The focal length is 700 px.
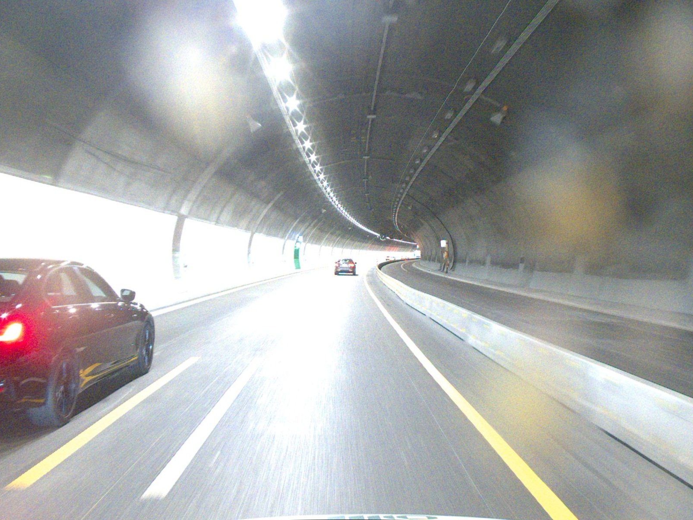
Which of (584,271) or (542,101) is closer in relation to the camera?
(542,101)

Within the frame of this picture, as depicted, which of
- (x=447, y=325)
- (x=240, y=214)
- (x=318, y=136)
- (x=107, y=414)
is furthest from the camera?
(x=240, y=214)

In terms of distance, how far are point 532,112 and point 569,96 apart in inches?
131

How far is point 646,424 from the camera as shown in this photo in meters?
5.64

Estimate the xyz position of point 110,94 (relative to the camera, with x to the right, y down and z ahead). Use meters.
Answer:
(-5.41, -3.62, 16.00)

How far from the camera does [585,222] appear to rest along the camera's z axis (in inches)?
1115

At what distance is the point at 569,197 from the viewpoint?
95.4ft

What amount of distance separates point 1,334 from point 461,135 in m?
30.4

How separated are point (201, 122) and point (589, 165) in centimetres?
1371

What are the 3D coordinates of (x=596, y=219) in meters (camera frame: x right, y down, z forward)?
(9.69, -1.51, 27.09)

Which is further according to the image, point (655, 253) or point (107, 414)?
point (655, 253)

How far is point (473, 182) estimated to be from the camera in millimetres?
41997

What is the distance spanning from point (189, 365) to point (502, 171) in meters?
27.6

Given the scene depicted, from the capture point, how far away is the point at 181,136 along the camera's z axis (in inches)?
886

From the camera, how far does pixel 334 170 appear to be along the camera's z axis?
173 ft

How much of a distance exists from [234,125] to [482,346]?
56.3ft

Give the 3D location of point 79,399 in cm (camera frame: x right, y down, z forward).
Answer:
(-281, 139, 734)

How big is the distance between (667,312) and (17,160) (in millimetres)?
16849

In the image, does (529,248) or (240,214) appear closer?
(529,248)

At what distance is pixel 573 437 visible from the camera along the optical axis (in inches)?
239

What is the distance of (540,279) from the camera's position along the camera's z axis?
34.6 metres

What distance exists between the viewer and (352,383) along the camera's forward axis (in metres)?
8.66

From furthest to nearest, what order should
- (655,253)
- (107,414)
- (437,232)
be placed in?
(437,232) → (655,253) → (107,414)
